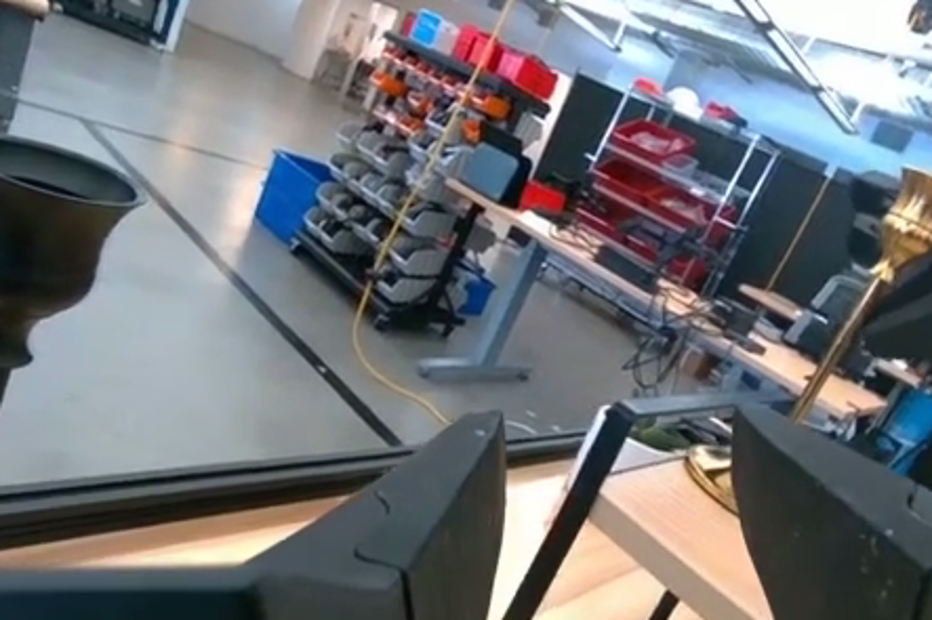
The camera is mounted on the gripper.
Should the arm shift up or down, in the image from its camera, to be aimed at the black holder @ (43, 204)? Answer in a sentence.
In the wrist camera frame, the gripper points at the black holder @ (43, 204) by going up.
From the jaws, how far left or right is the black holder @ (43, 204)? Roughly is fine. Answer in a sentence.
To line the gripper up with the black holder @ (43, 204), it needs to move 4 inches to the left.
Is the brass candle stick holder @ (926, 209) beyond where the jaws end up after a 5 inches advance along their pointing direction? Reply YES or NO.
YES
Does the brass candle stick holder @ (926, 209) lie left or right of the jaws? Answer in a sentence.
To reach the brass candle stick holder @ (926, 209), the hand has to go right.
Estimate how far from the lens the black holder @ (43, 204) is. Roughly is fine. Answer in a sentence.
Relative to the camera, the black holder @ (43, 204) sits at a depth of 5 inches.
